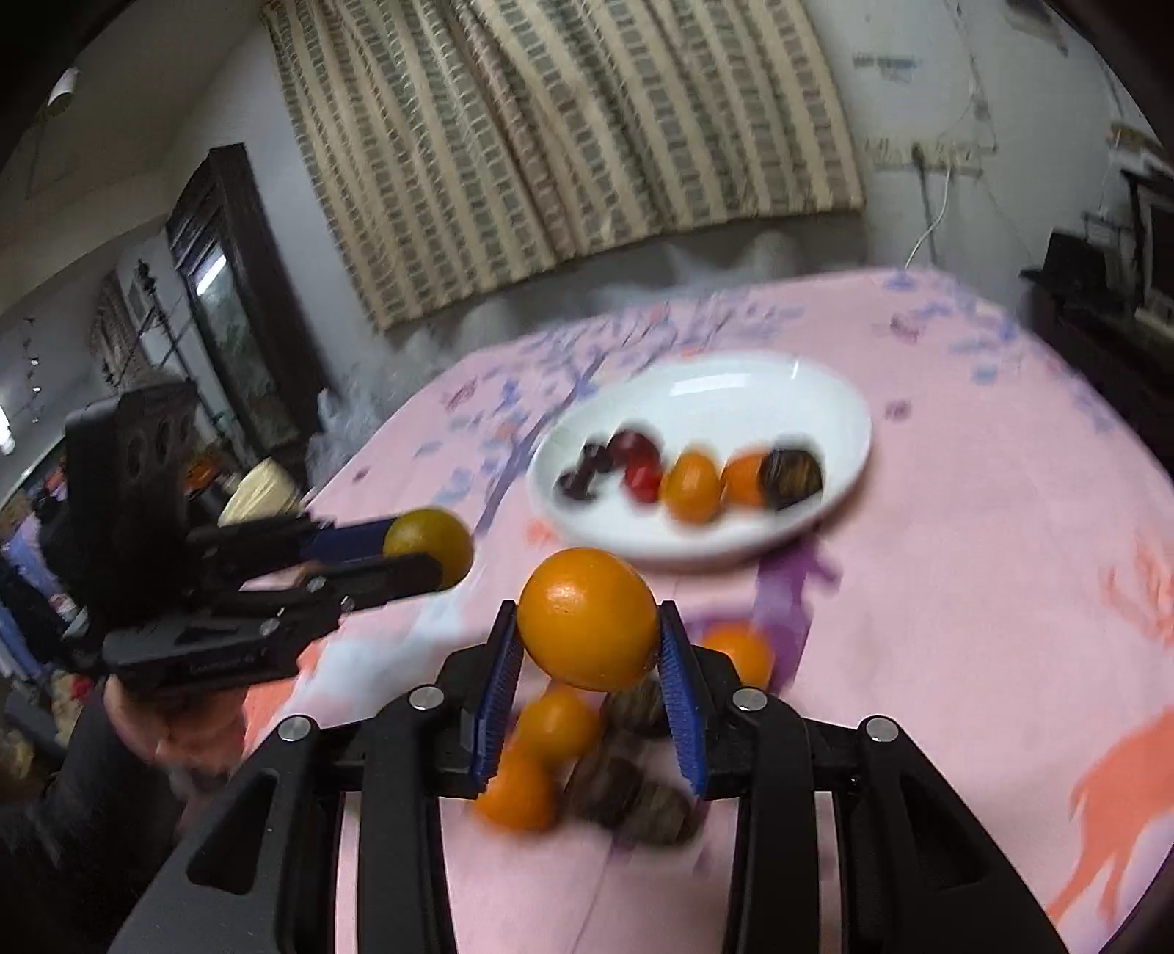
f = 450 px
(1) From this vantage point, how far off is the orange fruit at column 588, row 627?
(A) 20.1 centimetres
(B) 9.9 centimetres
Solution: (B)
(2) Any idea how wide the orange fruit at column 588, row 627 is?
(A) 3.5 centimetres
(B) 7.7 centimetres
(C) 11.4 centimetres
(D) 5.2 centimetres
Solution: (A)
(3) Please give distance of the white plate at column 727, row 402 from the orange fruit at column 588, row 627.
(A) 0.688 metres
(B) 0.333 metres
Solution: (B)
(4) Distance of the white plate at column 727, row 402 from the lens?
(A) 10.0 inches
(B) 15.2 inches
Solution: (B)
